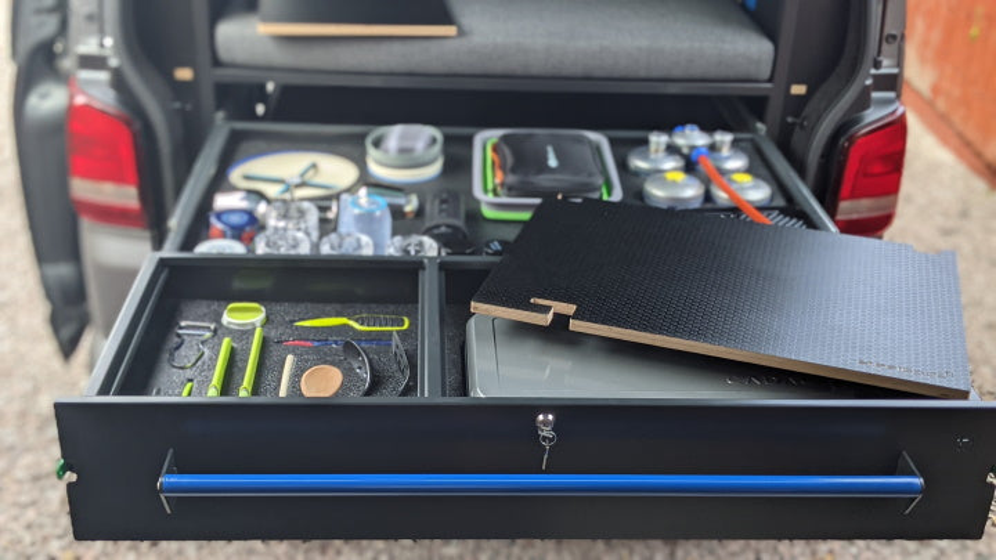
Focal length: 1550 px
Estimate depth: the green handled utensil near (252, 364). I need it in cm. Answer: roughly 232.3cm
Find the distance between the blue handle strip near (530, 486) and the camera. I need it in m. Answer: roughly 2.096m
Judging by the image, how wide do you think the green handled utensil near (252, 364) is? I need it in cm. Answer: roughly 1.6cm
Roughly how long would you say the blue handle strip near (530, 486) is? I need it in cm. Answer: roughly 102.2cm
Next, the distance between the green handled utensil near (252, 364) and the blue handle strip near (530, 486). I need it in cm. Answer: roughly 49.4cm
